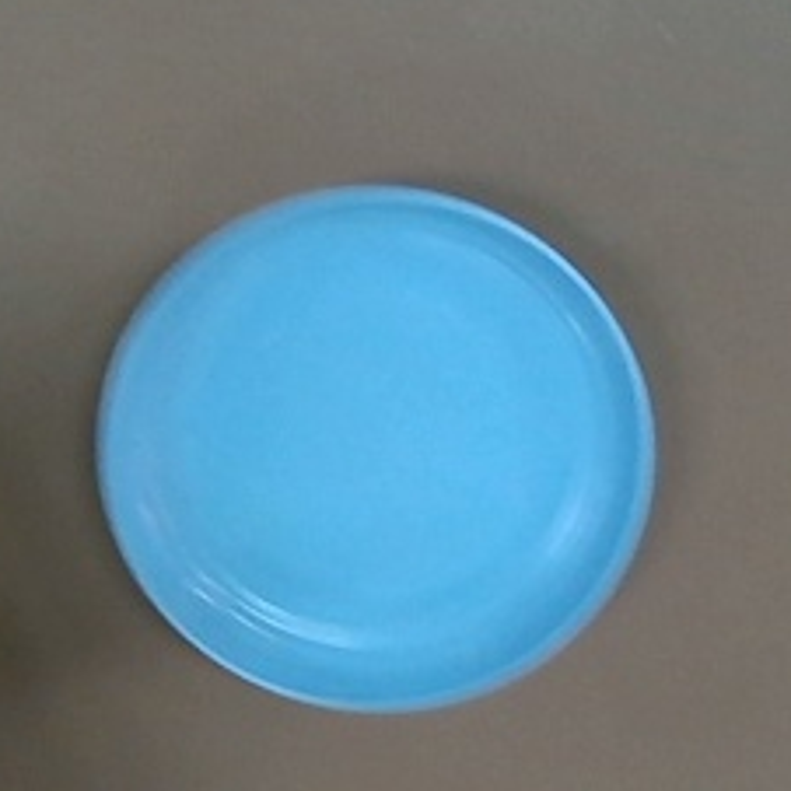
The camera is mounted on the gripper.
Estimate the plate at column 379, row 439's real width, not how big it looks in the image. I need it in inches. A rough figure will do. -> Around 8 inches, I'd say.
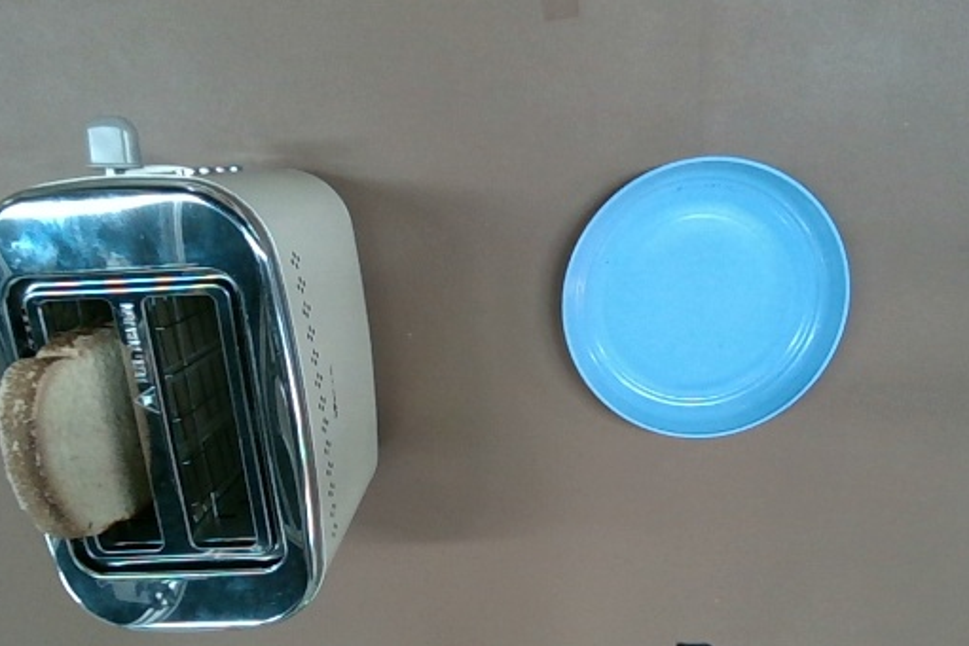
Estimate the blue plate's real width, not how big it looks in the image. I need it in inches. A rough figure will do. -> Around 8 inches, I'd say.
